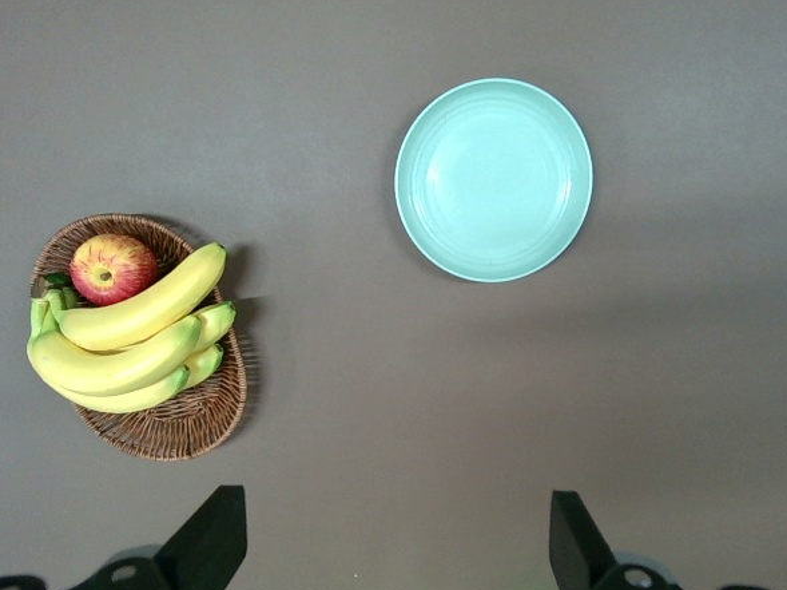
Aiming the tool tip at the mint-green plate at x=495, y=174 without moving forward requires 8 centimeters right and 18 centimeters up.
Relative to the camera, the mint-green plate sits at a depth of 54 centimeters.
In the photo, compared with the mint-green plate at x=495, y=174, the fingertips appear lower.
